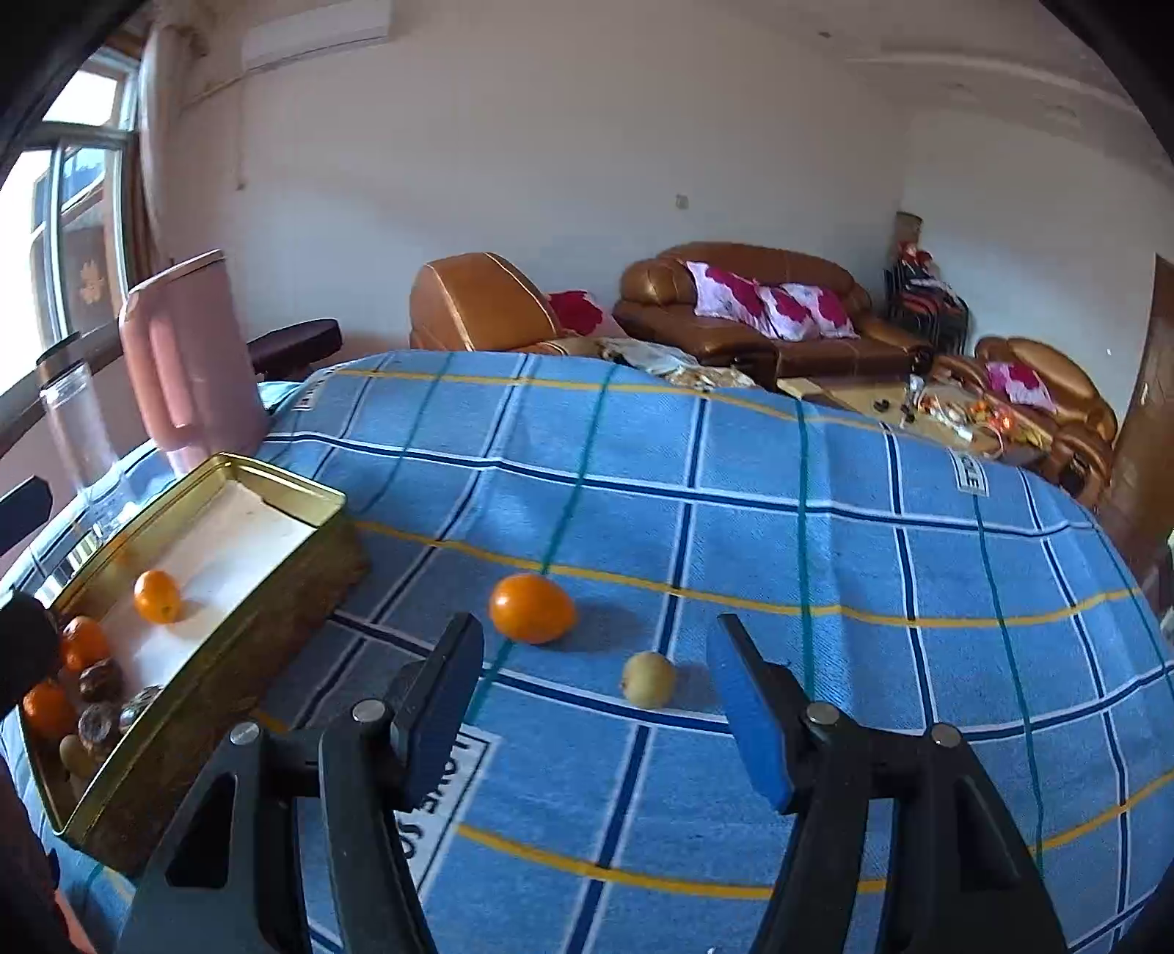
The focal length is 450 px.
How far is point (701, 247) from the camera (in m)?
2.349
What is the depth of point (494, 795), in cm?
15.5
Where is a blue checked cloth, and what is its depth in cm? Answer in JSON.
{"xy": [609, 826], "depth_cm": 14.5}
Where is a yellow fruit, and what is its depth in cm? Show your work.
Location: (650, 677)
Edges: (622, 675), (675, 684)
Apparent size = √((675 - 622)² + (684 - 675)²) = 54 px
Actual size ≈ 2.4 cm
Distance = focal length × actual size / apparent size = 450 × 2.4 / 54 = 20.0 cm
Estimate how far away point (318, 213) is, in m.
1.612
